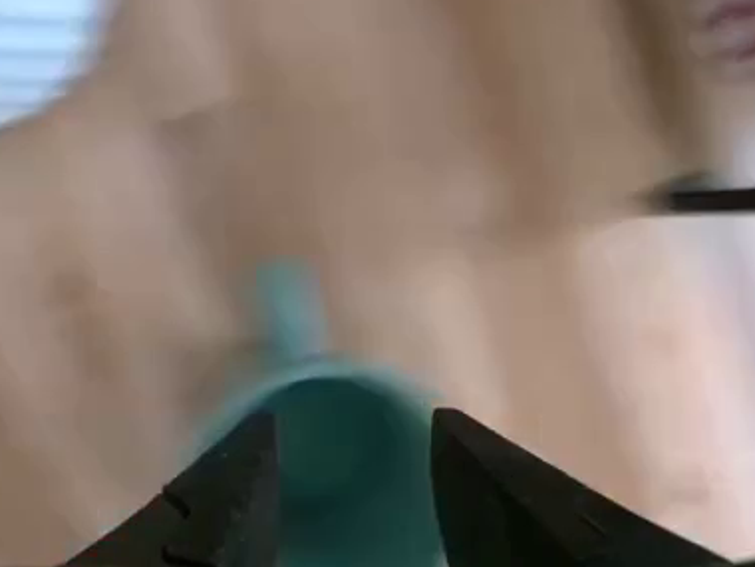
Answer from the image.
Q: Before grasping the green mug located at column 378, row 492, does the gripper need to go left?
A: no
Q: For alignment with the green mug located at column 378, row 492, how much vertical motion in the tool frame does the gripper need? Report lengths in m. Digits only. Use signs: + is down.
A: 0.092
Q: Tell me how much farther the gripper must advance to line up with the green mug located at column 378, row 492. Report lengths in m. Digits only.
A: 0.117
